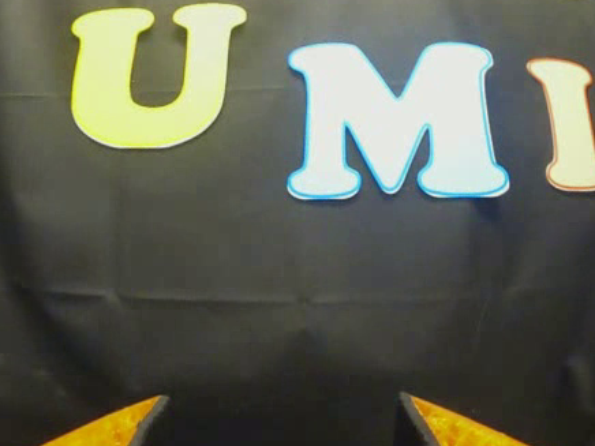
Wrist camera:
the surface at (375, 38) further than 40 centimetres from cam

Yes.

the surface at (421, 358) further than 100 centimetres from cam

No.

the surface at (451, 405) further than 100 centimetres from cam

No.

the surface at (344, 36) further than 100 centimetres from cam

No.

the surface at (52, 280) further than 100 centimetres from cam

No.

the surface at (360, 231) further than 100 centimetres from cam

No.

